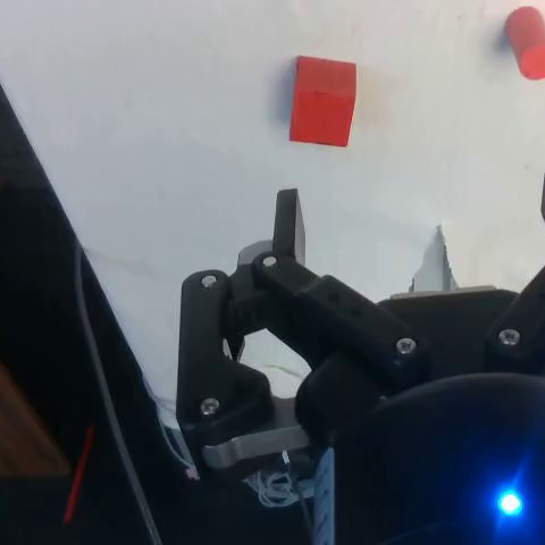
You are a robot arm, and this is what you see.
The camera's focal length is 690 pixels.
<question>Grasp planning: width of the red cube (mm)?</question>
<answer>47 mm.</answer>
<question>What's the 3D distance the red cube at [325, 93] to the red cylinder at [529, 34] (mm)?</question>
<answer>156 mm.</answer>
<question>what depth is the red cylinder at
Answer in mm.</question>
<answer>509 mm.</answer>
